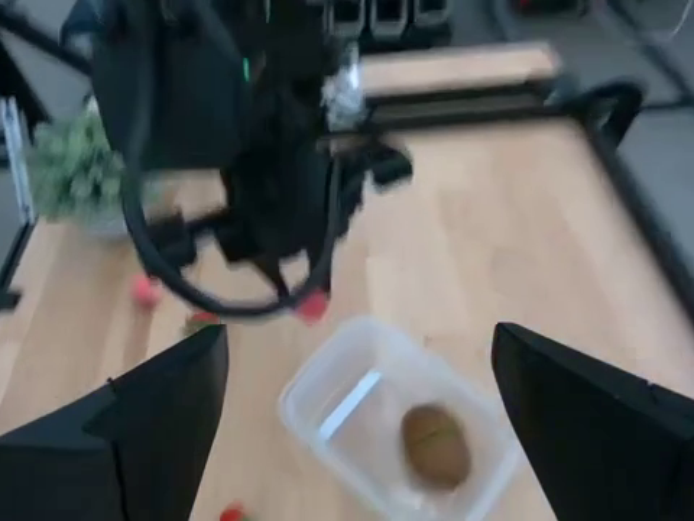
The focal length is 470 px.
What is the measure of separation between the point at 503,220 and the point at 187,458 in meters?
0.524

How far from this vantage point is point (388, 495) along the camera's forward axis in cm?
38.2

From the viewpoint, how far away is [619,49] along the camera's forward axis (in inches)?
88.78

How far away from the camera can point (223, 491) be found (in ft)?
1.269

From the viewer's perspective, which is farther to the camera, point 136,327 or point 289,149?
point 136,327

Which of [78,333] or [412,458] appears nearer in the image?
[412,458]

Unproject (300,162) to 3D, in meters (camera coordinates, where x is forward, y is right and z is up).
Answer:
(0.242, -0.025, 0.050)

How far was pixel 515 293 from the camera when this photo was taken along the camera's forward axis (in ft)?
1.623

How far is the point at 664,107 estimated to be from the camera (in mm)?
1994

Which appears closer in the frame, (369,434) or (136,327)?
(369,434)

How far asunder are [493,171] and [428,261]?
0.167 m

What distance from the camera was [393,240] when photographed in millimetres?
540

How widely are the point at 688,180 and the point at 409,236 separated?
5.490 ft

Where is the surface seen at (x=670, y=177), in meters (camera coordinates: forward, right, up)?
(1.755, 1.154, 0.298)

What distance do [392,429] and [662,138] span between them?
1.980 m

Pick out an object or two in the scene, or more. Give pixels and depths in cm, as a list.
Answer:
- tub [407, 420]: 38.6 cm

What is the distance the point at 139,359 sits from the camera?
1.507 feet

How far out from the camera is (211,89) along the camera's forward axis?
0.566 feet
